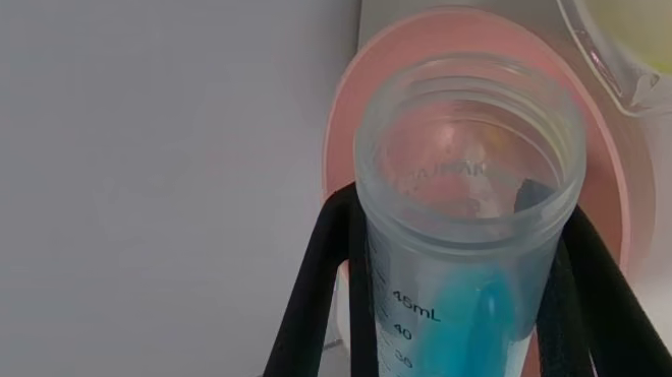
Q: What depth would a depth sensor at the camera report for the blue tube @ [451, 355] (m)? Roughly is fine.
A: 0.11 metres
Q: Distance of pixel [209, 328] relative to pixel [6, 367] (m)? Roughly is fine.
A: 0.11 metres
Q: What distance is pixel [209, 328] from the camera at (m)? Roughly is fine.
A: 0.37 metres
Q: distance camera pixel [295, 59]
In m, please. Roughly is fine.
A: 0.35 metres
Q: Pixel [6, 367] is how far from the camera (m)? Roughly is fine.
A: 0.30 metres
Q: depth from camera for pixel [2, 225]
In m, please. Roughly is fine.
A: 0.28 metres
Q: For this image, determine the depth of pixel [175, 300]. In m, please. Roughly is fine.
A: 0.35 metres
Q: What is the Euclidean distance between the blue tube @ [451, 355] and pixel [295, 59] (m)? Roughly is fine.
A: 0.26 metres
